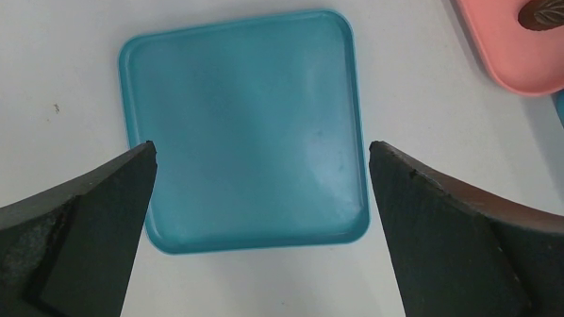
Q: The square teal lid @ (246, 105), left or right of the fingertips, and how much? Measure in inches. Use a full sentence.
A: Relative to the jaws, the side-to-side position of the square teal lid @ (246, 105) is 0.5 in to the left.
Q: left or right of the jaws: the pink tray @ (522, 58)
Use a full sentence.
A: In this image, the pink tray @ (522, 58) sits on the gripper's right.
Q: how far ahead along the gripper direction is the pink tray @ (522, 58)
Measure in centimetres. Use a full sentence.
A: For the fingertips to be even with the pink tray @ (522, 58), the arm must advance 11.6 cm.
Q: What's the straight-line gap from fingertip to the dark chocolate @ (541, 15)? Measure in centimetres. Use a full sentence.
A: Measured from the fingertips, the dark chocolate @ (541, 15) is 23.6 cm away.
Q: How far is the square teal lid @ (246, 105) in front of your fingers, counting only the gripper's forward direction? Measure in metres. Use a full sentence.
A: Along the gripper's pointing direction, the square teal lid @ (246, 105) lies ahead of the fingertips by 0.109 m.
